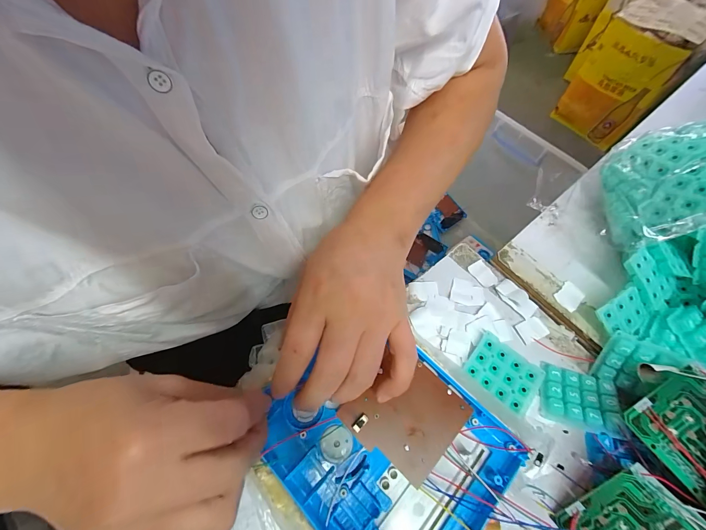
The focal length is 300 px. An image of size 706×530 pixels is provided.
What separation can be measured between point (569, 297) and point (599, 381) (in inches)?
2.99

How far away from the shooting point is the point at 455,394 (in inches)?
9.04

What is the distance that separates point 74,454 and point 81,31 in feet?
0.59

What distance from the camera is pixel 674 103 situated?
0.49 metres

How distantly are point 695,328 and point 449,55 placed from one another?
30.1 centimetres

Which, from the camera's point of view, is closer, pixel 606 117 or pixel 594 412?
pixel 594 412

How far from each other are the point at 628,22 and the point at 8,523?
2.19m

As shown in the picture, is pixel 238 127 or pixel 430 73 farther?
pixel 430 73

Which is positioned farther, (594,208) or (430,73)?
(594,208)

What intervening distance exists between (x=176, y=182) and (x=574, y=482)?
35.5cm

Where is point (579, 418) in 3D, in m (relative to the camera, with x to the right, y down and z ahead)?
(0.185, 0.125, 0.247)

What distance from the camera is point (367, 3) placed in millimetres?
201

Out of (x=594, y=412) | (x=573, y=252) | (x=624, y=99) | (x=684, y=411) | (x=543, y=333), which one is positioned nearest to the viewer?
(x=684, y=411)

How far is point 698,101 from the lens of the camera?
1.471 feet

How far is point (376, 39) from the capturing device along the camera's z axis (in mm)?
221

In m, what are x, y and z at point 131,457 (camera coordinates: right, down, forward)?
(-0.096, 0.084, 0.131)

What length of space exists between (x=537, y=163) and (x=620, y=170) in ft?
2.20

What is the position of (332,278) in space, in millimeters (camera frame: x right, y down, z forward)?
(-13, 8, 192)

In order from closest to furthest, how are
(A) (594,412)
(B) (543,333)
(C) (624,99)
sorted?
(A) (594,412), (B) (543,333), (C) (624,99)

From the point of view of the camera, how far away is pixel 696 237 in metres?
0.26

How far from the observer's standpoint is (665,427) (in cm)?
21.3

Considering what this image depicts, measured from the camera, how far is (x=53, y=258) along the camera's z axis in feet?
0.59

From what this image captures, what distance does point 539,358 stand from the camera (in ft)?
0.92
